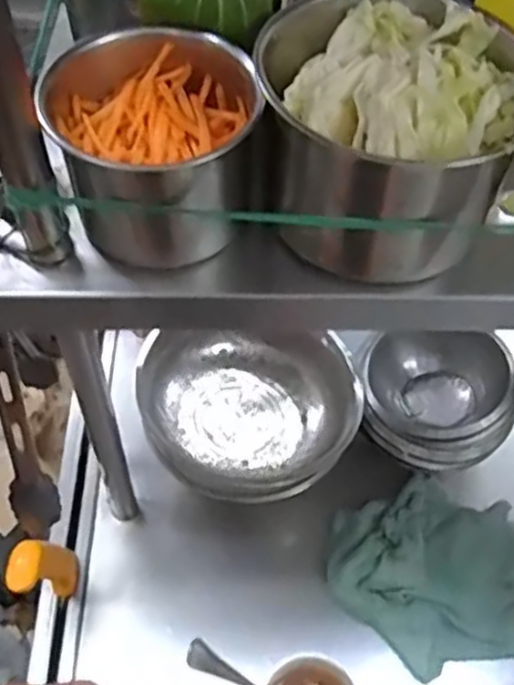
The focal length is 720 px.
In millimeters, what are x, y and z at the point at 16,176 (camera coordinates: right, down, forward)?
(-124, -86, 372)

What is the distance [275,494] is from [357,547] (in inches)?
4.05

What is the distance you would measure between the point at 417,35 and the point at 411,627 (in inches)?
20.78

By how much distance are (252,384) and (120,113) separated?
0.416 m

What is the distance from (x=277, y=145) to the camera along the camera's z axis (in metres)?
0.395

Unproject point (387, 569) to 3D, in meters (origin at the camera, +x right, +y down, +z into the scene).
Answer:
(0.126, 0.217, 0.705)

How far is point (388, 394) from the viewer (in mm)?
767

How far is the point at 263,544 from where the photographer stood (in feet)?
2.578

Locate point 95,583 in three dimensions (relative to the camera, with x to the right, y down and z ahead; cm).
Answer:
(-15.8, 23.5, 73.2)

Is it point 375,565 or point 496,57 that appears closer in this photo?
point 496,57

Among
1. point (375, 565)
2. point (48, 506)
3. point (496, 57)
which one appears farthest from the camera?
point (375, 565)

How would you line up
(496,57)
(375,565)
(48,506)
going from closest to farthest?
(496,57)
(48,506)
(375,565)

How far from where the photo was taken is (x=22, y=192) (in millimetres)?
374

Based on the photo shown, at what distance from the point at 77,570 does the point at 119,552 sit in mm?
44

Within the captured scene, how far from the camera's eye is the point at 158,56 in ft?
1.361

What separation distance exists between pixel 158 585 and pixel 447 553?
0.948 ft

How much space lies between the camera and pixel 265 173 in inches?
16.17

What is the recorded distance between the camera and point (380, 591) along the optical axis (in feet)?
2.295

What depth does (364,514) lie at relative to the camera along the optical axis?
0.740 meters

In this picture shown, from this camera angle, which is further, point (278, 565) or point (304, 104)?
point (278, 565)

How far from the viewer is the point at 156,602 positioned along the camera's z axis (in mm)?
737

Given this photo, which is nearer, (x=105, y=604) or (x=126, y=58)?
(x=126, y=58)

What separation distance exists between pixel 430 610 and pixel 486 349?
26.1cm
